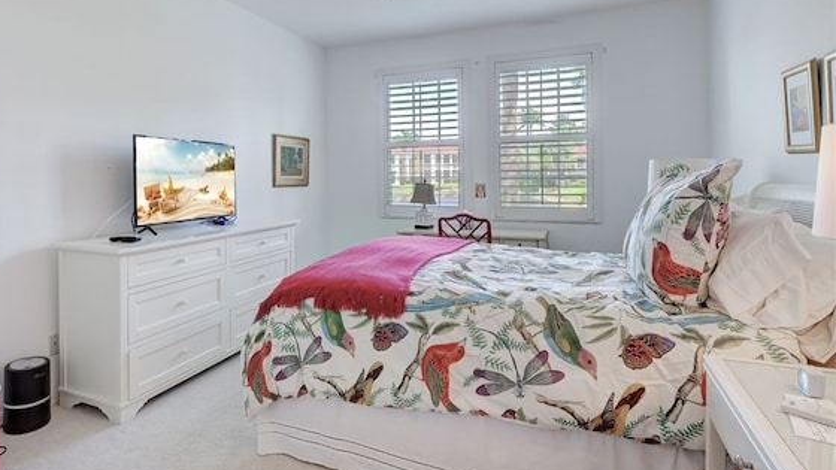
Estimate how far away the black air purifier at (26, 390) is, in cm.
227.1
